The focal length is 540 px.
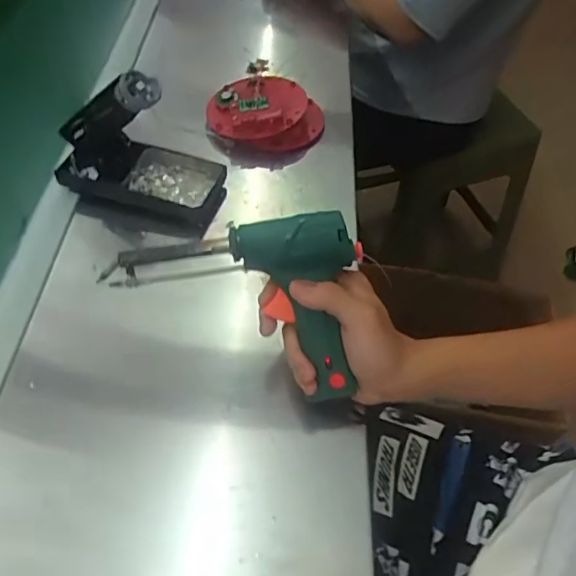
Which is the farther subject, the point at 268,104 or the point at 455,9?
the point at 455,9

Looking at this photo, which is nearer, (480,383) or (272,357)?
(480,383)

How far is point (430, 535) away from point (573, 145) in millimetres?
1627

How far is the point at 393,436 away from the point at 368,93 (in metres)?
0.625

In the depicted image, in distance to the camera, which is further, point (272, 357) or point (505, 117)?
point (505, 117)

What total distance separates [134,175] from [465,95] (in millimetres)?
712

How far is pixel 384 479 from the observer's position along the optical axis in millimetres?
544

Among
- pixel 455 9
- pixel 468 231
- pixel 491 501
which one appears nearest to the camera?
pixel 491 501

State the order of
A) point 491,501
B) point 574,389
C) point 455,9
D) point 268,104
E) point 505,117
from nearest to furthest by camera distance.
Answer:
point 574,389
point 491,501
point 268,104
point 455,9
point 505,117

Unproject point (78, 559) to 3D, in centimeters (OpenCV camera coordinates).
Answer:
(-15.4, 19.9, 39.6)

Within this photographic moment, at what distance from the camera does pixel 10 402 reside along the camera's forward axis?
43.8cm

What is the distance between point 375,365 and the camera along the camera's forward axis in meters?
0.405

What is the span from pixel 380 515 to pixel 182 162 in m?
0.427

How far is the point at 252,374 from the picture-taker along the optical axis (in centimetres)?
49.6

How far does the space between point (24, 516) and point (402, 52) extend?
3.005 ft

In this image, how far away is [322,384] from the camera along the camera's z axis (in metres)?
0.413

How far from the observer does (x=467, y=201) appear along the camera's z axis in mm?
1216

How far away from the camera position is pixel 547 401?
0.445 meters

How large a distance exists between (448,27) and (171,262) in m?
0.626

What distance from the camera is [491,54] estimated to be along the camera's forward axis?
100.2 centimetres

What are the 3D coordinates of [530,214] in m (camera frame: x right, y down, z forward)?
(0.813, -0.246, 1.809)

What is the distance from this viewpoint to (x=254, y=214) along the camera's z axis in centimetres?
59.5

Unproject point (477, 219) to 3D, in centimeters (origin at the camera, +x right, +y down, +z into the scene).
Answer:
(44.6, -16.1, 127.0)
